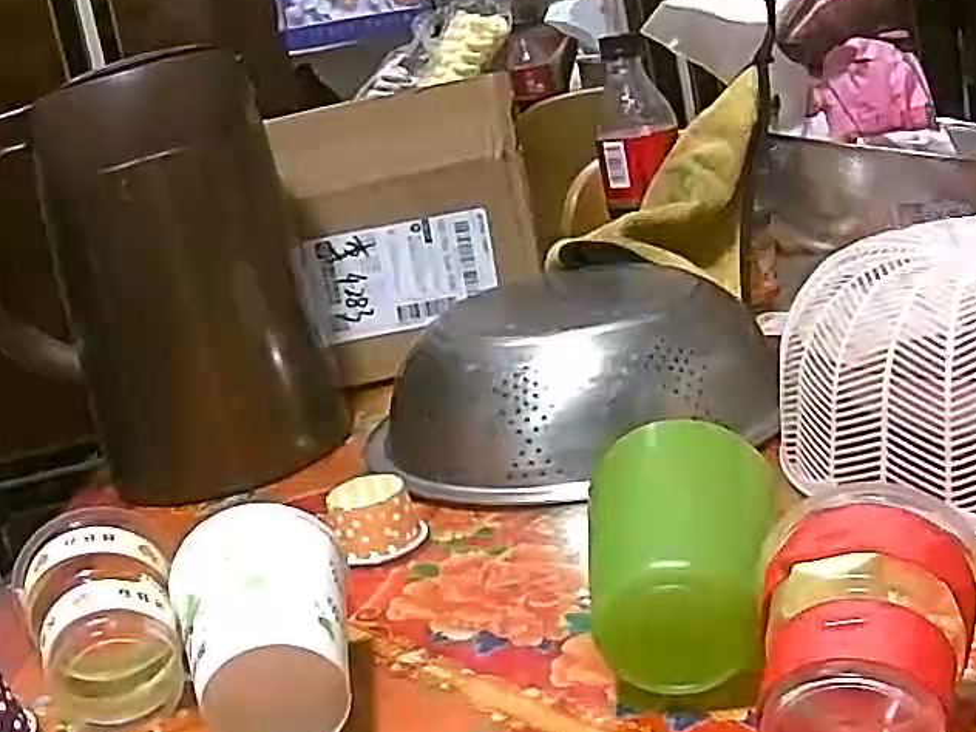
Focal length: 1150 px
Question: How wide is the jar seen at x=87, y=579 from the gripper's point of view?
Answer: 5.5 centimetres

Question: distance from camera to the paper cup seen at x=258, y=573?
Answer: 39.7 centimetres

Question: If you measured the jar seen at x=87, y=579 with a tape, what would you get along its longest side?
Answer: 8.9 centimetres

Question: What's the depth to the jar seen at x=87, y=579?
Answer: 42.9 centimetres

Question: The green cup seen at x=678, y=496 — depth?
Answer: 37.8 centimetres

